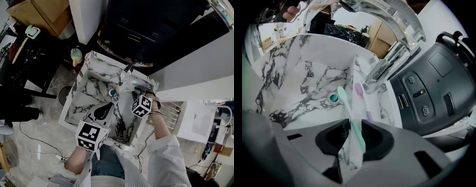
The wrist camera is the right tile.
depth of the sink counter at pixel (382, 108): 126 mm
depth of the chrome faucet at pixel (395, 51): 63 mm
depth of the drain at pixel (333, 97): 234 mm
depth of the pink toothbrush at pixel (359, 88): 135 mm
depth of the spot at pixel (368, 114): 113 mm
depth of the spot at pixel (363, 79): 165 mm
